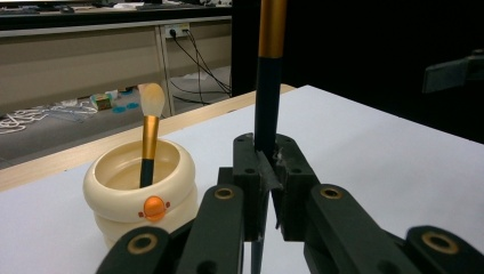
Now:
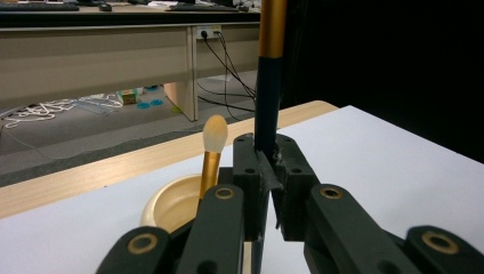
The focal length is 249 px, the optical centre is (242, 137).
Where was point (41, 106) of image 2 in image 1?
[10, 118]
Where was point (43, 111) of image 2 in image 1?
[13, 123]
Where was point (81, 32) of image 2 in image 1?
[44, 37]
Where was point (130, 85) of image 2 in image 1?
[101, 88]
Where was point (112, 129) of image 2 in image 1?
[87, 135]
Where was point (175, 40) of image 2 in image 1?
[143, 40]
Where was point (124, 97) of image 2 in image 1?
[99, 103]
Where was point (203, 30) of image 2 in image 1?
[172, 28]
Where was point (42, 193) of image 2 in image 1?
[2, 184]
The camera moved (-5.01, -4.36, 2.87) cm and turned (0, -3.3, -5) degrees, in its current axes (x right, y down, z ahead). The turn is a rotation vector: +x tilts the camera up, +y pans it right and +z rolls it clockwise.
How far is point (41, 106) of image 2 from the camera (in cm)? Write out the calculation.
Match in image 1: (10, 118)
Lens distortion: small
Corrected for the turn = (10, 118) rotated by (0, 3.3, 5) degrees = (38, 100)
Shift in y = 100 - 106 = -6 px, too small to triangulate
Depth by eye ≈ 192.1 cm
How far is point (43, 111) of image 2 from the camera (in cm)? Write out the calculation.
Match in image 1: (13, 123)
Lens distortion: small
Corrected for the turn = (13, 123) rotated by (0, 3.3, 5) degrees = (40, 105)
Shift in y = 105 - 111 = -6 px, too small to triangulate
Depth by eye ≈ 186.8 cm
